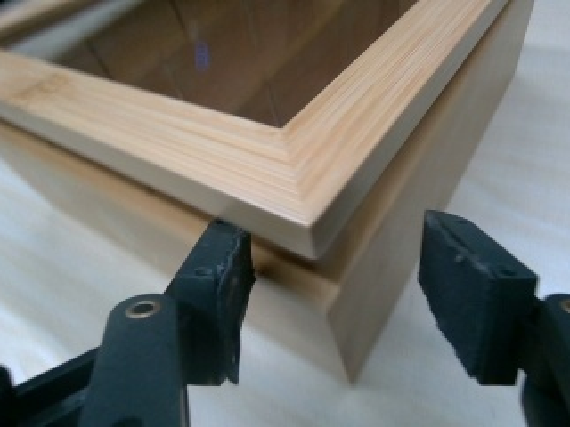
**Question:** What's the difference between how far the spot at (326,363) is and how far the spot at (424,168) is from the camera?
**Answer:** about 2.4 centimetres

**Question:** From the camera's point of view, is the spot at (533,365) more than 3 centimetres away? Return a boolean.
**Answer:** true

**Question:** The spot at (243,45) or the spot at (219,292), farther from camera?
**Answer:** the spot at (243,45)

**Question:** Give an estimate of the distance between the spot at (219,292) and the spot at (243,45).
**Answer:** about 23.4 centimetres

